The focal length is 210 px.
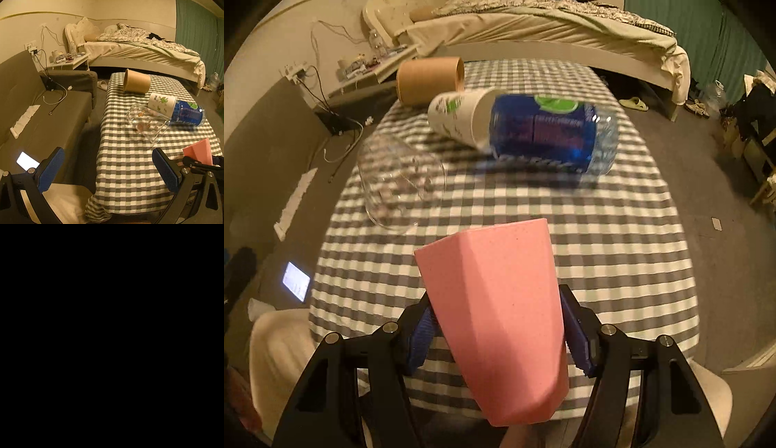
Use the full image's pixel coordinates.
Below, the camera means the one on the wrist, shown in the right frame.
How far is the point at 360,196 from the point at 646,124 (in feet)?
4.963

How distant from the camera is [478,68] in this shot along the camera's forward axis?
0.344 meters

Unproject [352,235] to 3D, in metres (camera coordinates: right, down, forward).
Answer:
(-0.157, 0.004, 0.188)

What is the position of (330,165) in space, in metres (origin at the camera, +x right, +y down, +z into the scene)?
(-0.630, -0.246, 0.578)

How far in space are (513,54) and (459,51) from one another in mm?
338

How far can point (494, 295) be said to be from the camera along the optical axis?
0.078m

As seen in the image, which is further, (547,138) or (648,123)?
(648,123)

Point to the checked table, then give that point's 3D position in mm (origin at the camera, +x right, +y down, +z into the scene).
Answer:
[621, 262], at (100, 25, 154)

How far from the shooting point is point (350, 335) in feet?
0.460

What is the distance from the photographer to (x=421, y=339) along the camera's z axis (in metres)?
0.076

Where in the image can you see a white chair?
(387, 15)

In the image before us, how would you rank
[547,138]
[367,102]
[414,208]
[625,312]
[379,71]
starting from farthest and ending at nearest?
[379,71]
[367,102]
[414,208]
[547,138]
[625,312]

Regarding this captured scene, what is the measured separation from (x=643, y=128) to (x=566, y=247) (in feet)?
4.379

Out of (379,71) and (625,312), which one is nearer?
(625,312)

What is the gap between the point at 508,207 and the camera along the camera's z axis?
0.613 feet

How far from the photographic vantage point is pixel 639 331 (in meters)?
0.127

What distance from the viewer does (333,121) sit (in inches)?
24.99

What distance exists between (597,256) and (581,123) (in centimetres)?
10.8

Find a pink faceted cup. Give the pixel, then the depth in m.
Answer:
(500,310), 0.079 m

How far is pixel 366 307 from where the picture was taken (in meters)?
0.153
